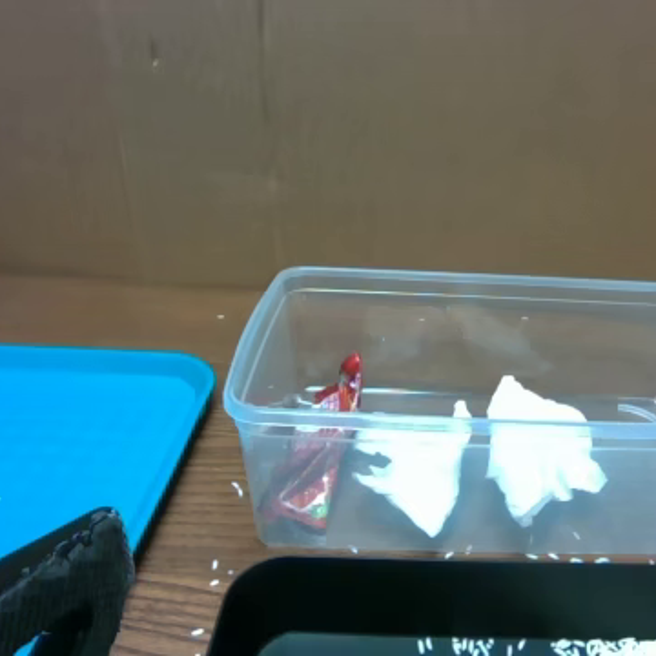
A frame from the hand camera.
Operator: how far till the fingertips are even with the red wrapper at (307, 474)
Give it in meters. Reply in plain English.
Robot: Ignoring sideways offset, the red wrapper at (307, 474) is ahead of the fingertips along the gripper's axis by 0.163 m.
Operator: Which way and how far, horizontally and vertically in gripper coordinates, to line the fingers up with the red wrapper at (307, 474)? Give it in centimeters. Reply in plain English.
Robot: To center the red wrapper at (307, 474) on the tool axis, the gripper moves 5.1 cm to the left and 11.7 cm down.
